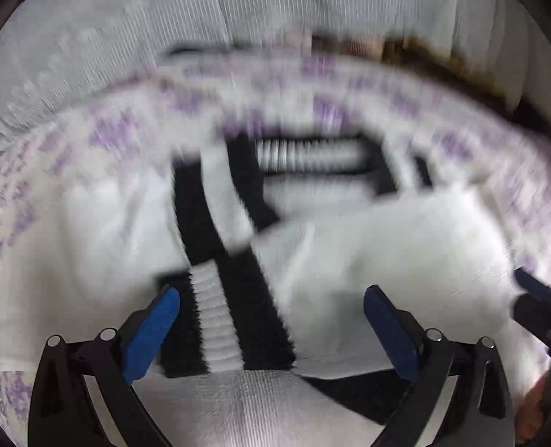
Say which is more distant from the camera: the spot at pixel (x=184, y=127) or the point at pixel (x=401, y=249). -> spot at pixel (x=184, y=127)
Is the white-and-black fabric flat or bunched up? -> It is bunched up and loosely folded over itself.
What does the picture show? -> A close view of white fabric with black stripes lying on a purple-and-white floral cloth, with blue-padded gripper fingers in front.
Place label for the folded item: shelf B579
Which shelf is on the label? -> The label says shelf B579.
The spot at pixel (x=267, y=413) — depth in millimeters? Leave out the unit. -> 79
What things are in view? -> White-and-black fabric, floral cloth, blue-padded gripper fingers
